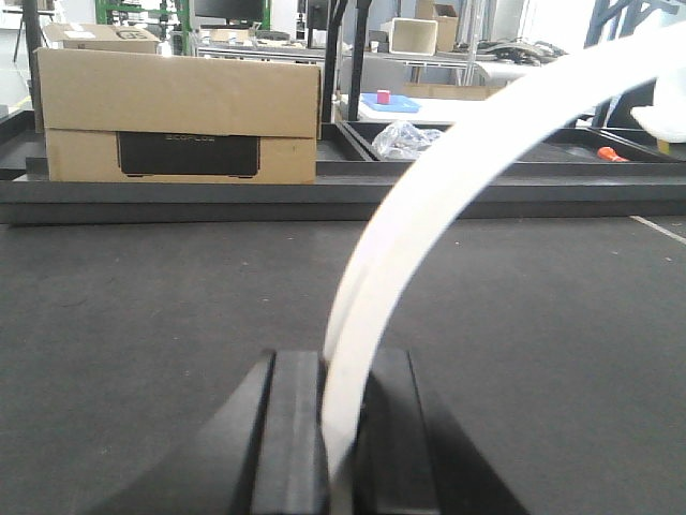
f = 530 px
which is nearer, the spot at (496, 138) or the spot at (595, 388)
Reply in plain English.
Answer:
It looks like the spot at (496, 138) is nearer.
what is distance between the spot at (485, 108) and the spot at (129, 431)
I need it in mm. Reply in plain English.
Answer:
About 520 mm, straight-line.
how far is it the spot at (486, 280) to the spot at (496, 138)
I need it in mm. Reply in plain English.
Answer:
Roughly 811 mm in a straight line.
